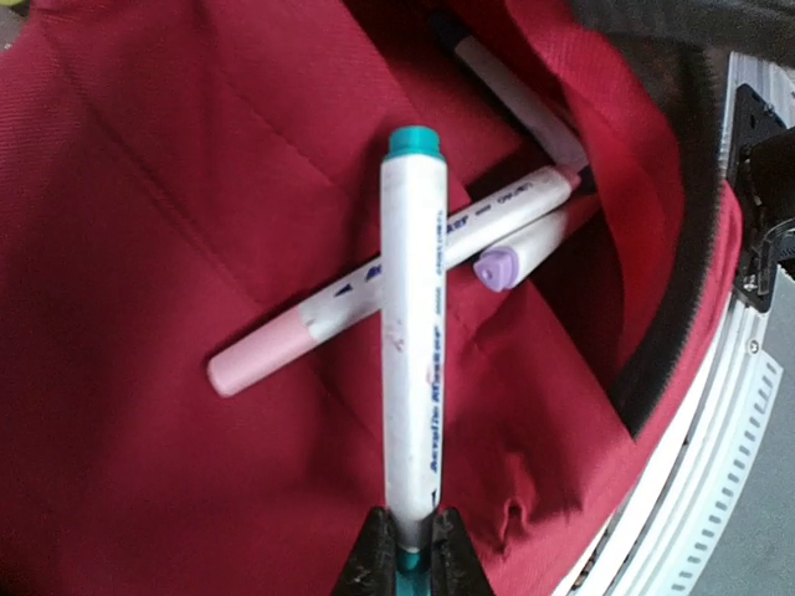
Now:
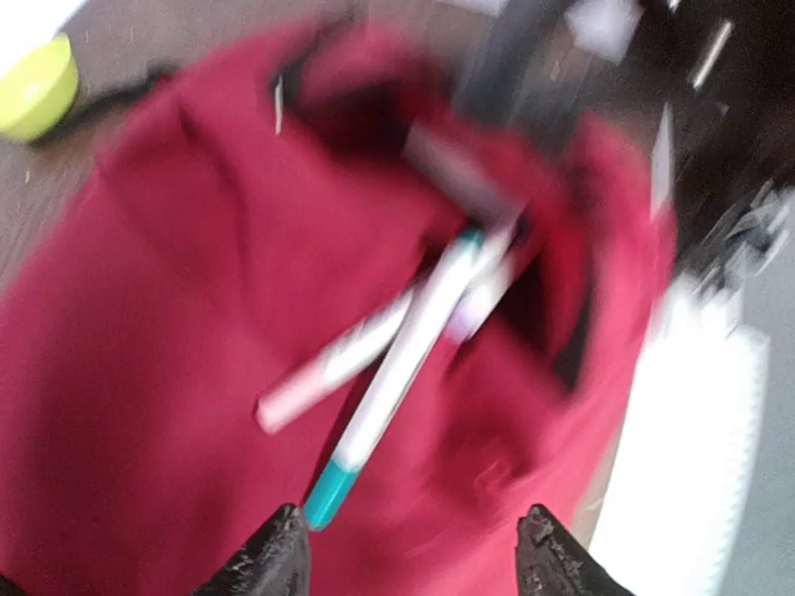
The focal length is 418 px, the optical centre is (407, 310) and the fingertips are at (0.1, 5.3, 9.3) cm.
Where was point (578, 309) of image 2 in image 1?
[654, 306]
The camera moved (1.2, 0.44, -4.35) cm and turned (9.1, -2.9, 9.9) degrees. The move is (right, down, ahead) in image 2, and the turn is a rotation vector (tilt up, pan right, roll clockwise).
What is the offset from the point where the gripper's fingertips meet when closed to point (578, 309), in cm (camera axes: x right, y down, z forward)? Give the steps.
Same point in image 1: (654, 306)
Lens distortion: too large to triangulate
Depth ≈ 14.2 cm
Right of the camera ≈ 6.1 cm
Down from the camera ≈ 0.0 cm
Offset = (right, down, depth) - fingertips = (6.1, 0.0, 14.2) - (0.1, 5.3, 9.3) = (6.0, -5.3, 4.9) cm
Is that point where the fingertips would close? no
